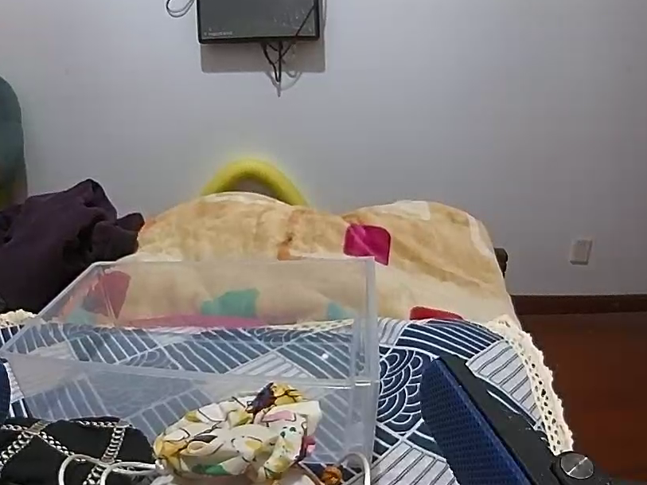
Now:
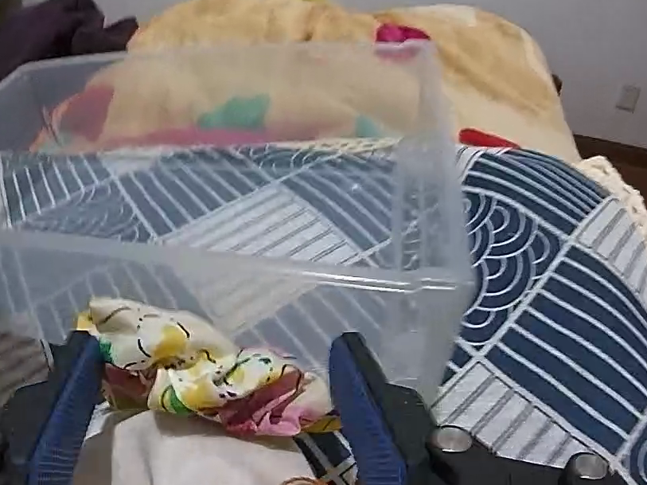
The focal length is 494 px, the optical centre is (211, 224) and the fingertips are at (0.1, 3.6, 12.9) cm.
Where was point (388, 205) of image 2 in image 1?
[347, 361]
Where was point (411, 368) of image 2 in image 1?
[356, 436]
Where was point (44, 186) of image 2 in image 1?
[106, 350]
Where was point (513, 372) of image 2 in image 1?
[424, 444]
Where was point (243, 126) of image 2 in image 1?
[238, 313]
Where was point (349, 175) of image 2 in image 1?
[322, 345]
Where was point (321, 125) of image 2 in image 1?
[300, 310]
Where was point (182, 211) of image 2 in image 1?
[212, 368]
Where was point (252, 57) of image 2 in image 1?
[244, 257]
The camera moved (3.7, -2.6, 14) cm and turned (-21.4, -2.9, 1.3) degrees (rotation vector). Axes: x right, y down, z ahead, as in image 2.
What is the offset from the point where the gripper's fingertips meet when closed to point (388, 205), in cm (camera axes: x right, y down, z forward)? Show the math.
Match in image 1: (347, 361)
Lens distortion: too large to triangulate
Depth by eye ≈ 24.4 cm
Right of the camera ≈ 9.2 cm
Down from the camera ≈ -1.0 cm
From the fingertips = (right, down, depth) − fingertips = (9.2, -1.0, 24.4) − (0.1, 3.6, 12.9) = (9.1, -4.6, 11.5) cm
Would the fingertips close on that exact spot? no
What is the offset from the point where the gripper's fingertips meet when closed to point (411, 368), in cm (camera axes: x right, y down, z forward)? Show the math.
Match in image 1: (356, 436)
Lens distortion: too large to triangulate
Depth by eye ≈ 13.8 cm
Right of the camera ≈ 6.1 cm
Down from the camera ≈ 4.4 cm
From the fingertips = (right, down, depth) − fingertips = (6.1, 4.4, 13.8) − (0.1, 3.6, 12.9) = (6.0, 0.8, 0.9) cm
Would the fingertips close on that exact spot? no
